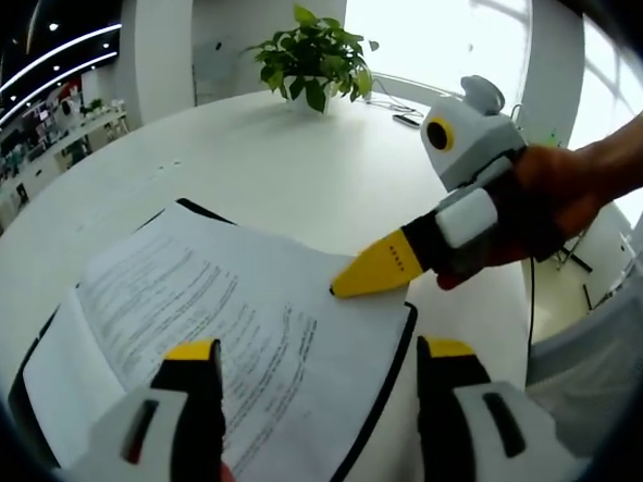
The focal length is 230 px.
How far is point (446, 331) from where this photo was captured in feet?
0.555

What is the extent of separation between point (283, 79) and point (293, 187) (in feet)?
1.444

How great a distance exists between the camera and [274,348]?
144 millimetres

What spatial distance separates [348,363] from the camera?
0.452 feet

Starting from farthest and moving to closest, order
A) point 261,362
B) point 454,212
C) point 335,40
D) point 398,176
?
point 335,40
point 398,176
point 261,362
point 454,212

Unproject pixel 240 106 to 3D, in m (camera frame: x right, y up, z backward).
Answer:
(-0.315, 0.527, -0.746)

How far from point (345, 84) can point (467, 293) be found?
69.7 cm

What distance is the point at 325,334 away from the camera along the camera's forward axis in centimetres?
15.4

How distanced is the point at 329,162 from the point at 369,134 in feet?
0.764

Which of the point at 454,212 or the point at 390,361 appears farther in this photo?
the point at 390,361

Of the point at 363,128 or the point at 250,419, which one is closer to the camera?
the point at 250,419

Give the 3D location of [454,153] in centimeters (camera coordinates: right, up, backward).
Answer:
(9.8, 6.3, -13.9)

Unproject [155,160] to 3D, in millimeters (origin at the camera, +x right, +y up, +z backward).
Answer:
(-358, 171, -375)

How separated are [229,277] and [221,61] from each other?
10.613ft

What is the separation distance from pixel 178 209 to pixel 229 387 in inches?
8.98

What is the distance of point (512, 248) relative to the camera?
0.398ft

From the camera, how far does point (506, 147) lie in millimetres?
109

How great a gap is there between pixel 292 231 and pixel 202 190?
0.520ft

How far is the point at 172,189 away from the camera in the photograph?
29.3 cm

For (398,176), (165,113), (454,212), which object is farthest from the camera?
(165,113)

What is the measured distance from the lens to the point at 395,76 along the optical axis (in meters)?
1.682

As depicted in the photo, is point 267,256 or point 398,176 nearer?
point 267,256

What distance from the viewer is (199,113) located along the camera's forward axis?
0.685 metres
